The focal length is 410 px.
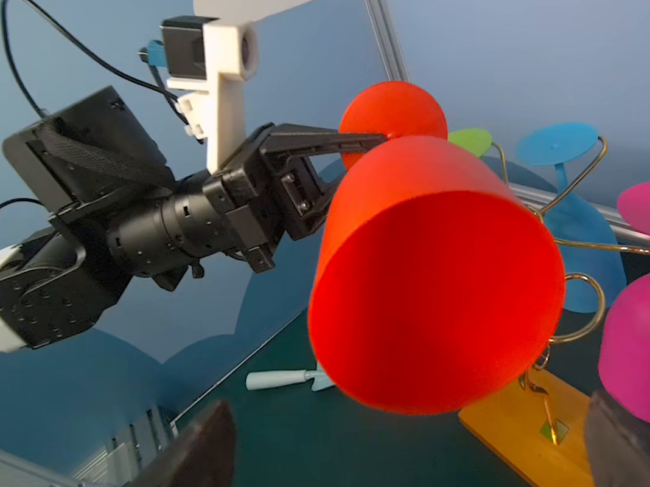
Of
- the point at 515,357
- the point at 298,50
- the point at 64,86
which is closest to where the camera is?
the point at 515,357

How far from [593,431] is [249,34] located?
258mm

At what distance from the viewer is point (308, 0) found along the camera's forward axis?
781mm

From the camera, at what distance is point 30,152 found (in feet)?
0.964

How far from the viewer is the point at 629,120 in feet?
1.718

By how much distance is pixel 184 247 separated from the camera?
0.311 metres

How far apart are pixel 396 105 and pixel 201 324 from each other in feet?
2.341

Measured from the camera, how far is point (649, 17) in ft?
1.404

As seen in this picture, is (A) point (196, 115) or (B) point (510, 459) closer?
(A) point (196, 115)

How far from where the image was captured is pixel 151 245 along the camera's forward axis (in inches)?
12.43

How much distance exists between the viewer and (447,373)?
14.4 centimetres

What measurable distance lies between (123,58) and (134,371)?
515mm

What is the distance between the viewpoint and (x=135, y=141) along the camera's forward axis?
0.300 meters

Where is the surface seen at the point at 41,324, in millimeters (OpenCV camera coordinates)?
(-197, 50, 348)

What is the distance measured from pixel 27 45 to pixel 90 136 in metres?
0.473

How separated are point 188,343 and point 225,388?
0.117 meters

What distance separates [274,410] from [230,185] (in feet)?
1.815

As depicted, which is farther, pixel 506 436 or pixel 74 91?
pixel 74 91

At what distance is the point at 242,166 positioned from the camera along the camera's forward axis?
0.257 meters

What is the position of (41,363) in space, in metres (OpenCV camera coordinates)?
(-0.437, 0.169, 0.783)

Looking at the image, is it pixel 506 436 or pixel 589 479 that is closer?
pixel 589 479

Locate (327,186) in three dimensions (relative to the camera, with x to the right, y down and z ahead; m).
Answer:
(0.004, -0.040, 0.297)

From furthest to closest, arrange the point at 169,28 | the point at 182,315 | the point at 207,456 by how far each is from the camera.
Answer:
the point at 182,315, the point at 169,28, the point at 207,456
